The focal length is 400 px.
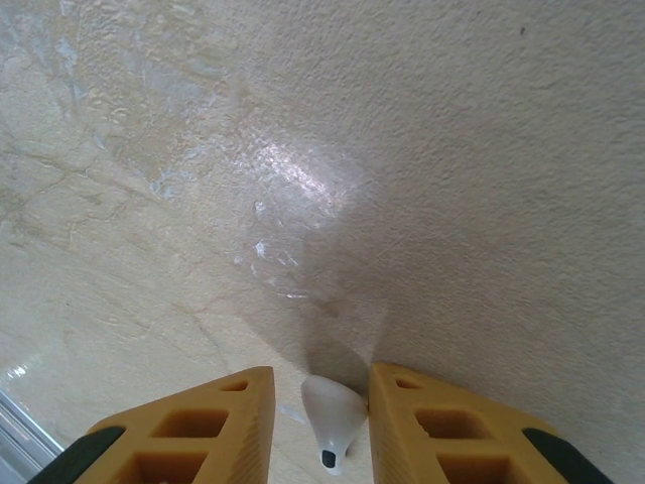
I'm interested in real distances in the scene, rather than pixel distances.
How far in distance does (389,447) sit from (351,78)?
6.6cm

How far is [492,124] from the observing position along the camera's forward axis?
0.204 feet

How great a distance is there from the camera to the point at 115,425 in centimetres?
6.5

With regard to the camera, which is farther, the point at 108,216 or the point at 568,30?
the point at 108,216

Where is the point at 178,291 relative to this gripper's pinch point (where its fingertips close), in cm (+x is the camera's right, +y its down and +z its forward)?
(-4.0, -1.9, 1.7)

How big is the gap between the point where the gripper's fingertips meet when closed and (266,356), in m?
0.019

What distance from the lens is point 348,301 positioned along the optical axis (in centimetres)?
8.8

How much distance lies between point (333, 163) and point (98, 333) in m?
0.113

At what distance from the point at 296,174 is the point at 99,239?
7.2 centimetres

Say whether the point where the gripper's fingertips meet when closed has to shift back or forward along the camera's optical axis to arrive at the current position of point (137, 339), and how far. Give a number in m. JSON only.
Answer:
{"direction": "forward", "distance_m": 0.035}

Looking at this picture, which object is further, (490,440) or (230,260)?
(230,260)

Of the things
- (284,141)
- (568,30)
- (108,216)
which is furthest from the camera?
(108,216)

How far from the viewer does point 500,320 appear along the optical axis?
2.92 inches

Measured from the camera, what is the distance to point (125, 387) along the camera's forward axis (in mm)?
146

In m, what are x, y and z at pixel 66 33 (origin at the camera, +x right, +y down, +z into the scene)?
(-0.059, -0.048, 0.092)

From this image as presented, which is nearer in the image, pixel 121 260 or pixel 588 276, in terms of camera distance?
pixel 588 276

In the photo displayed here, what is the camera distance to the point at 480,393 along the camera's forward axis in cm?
8.2

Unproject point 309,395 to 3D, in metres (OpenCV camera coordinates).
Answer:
(-0.002, 0.038, 0.097)

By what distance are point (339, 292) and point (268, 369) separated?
0.023 metres

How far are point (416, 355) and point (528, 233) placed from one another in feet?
0.116

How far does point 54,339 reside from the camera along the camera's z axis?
0.155 meters

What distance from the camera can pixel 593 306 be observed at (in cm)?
6.6

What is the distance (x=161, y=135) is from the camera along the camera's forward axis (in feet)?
0.300

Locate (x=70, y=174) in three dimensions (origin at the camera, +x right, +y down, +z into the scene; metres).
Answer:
(-0.071, -0.018, 0.111)

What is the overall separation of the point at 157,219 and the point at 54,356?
0.102m

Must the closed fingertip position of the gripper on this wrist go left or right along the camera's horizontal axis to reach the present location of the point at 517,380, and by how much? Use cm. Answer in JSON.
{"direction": "right", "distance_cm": 3.8}

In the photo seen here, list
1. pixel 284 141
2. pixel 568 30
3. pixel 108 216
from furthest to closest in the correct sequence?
pixel 108 216, pixel 284 141, pixel 568 30
